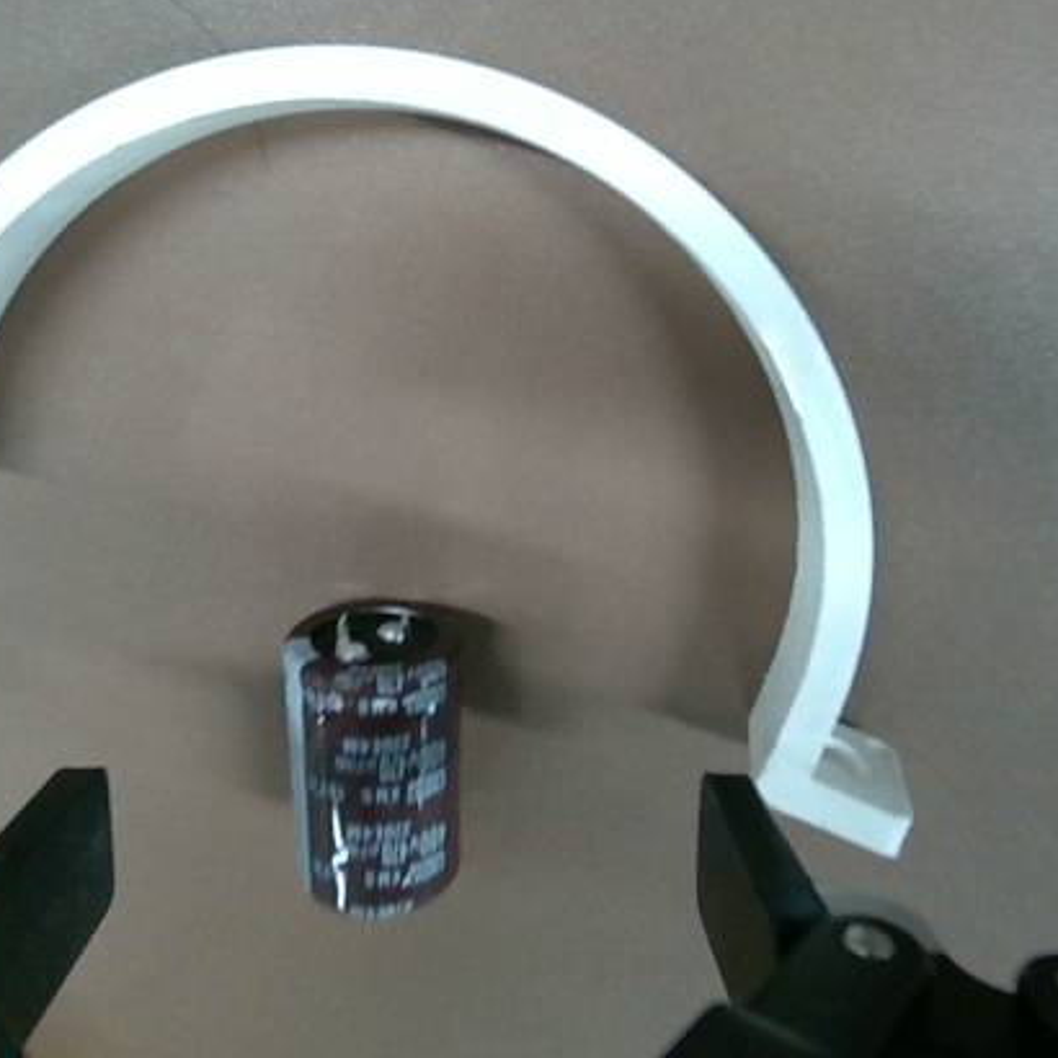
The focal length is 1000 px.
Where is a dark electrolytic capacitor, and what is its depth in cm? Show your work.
Location: (378, 762)
Opposite edges: (368, 599), (379, 916)
Size in the image = √((379 − 368)² + (916 − 599)²) = 317 px
True size ≈ 5.3 cm
Depth = focal length × true size ÷ size in the image = 1000 × 5.3 ÷ 317 = 16.7 cm
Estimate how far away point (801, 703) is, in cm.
15.4
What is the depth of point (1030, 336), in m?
0.159
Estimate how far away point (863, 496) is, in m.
0.144
